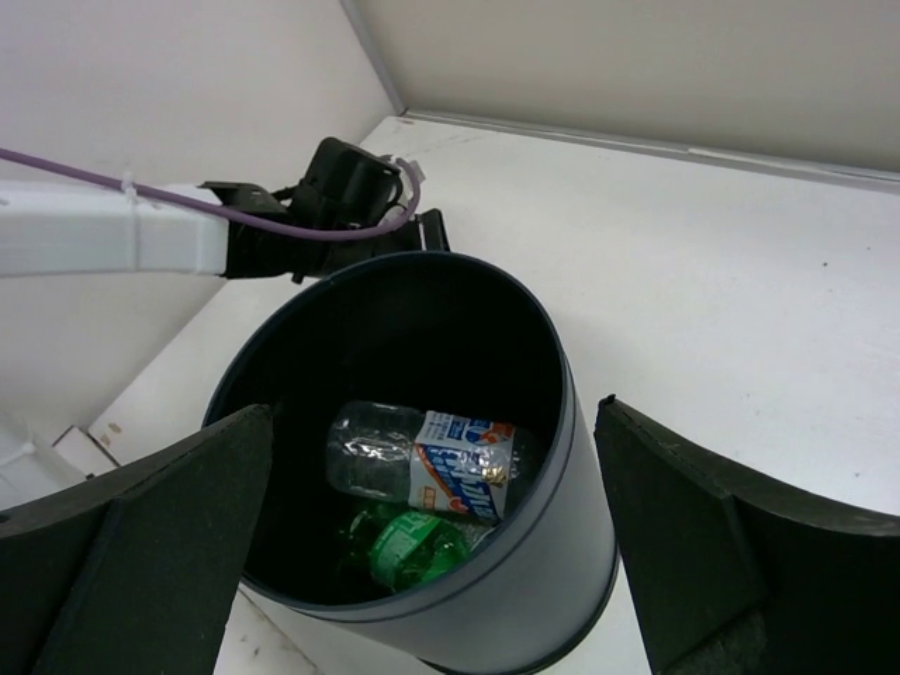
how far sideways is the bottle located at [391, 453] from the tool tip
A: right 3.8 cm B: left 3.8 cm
B
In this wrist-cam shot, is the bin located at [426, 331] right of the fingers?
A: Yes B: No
B
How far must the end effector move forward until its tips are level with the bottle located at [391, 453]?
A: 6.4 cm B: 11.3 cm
B
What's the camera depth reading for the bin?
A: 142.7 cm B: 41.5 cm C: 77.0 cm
B
